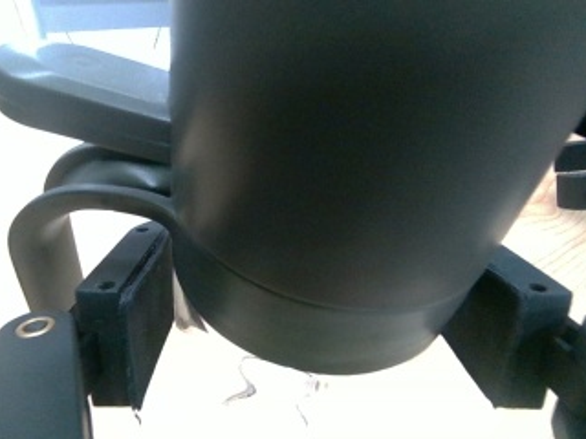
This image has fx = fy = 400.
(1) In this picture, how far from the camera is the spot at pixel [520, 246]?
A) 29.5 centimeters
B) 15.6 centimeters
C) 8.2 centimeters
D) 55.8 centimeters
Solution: A
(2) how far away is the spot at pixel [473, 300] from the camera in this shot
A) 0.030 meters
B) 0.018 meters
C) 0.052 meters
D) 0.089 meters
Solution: D
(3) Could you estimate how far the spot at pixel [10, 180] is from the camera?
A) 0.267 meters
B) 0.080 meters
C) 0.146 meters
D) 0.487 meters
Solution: A
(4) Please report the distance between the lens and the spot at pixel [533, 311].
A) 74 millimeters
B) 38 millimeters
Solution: A
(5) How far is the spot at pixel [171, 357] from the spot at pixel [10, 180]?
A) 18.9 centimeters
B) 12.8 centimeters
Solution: A
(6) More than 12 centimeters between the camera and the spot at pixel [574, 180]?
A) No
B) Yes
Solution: B
